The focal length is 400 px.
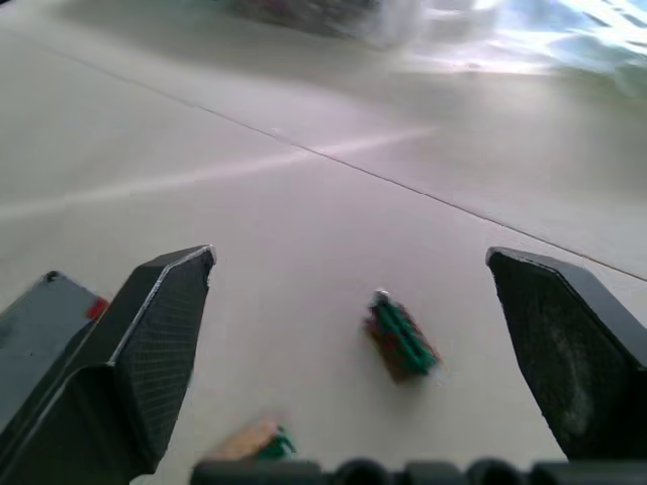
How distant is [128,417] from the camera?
6.2 cm

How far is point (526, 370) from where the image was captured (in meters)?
0.084

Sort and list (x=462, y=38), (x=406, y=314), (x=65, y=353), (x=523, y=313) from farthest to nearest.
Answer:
(x=462, y=38) > (x=406, y=314) > (x=523, y=313) > (x=65, y=353)

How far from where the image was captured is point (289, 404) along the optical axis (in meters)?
0.213

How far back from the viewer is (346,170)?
33.7 centimetres

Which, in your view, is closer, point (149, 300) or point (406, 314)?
point (149, 300)

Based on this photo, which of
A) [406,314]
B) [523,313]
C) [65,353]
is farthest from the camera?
[406,314]

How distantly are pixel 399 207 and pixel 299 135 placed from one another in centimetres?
12.7

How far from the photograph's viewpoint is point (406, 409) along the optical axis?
0.203 metres

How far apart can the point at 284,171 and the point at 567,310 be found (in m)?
0.292

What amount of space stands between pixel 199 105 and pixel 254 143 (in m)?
0.098

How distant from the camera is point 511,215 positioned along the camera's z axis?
0.291 metres

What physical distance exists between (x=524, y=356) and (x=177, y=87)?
460mm

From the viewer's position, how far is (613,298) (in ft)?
0.220

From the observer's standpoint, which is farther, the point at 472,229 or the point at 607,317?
the point at 472,229

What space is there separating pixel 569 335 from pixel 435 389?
151mm

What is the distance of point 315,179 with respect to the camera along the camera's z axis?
1.091 feet

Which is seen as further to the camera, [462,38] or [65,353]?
[462,38]

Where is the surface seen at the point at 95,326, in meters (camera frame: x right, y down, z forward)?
(-0.037, 0.014, 0.064)

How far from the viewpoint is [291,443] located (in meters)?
0.200

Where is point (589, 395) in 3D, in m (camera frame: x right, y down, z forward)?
(0.044, 0.026, 0.064)

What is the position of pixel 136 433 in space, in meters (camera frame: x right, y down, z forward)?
(-0.030, 0.032, 0.064)

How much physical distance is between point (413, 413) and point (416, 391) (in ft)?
0.037
